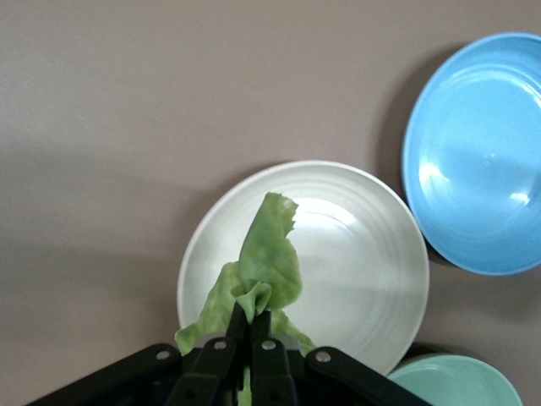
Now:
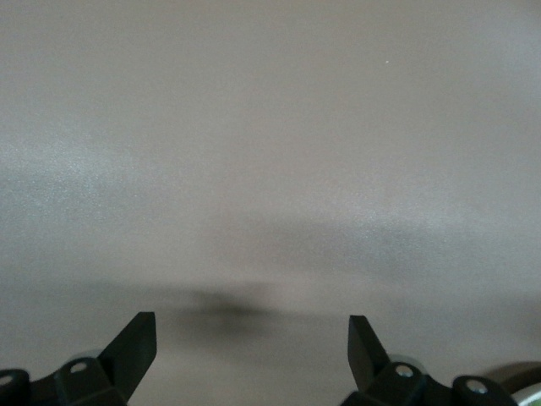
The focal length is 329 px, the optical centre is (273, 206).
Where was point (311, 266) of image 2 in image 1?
[82, 36]
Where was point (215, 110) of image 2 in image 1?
out of view
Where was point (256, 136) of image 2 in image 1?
out of view
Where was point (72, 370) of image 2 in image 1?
on the gripper
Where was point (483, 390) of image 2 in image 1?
on the gripper
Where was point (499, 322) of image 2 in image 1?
[274, 120]
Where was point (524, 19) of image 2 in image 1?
out of view
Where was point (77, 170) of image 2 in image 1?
out of view
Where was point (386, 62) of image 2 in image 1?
out of view
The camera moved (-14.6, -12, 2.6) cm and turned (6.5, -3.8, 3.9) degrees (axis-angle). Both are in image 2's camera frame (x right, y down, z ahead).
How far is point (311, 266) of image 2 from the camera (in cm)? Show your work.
Match in image 1: (82, 36)
Lens distortion: small
Without the rotation = (82, 36) rotated by (-6.5, 3.8, -3.9) degrees = (109, 97)
Parallax in x = 109 - 311 = -202 px
Pixels from centre = 109 - 273 = -164 px
Depth = (focal length * move right - pixels from centre * move ahead) / parallax = (329 * (-14.6) - (-164) * 2.6) / (-202) = (-4803.4 - (-426.4)) / (-202) = -4377 / (-202) = 21.7 cm
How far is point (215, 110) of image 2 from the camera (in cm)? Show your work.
Match in image 1: out of view, so can't triangulate
Estimated depth ~ 20.7 cm
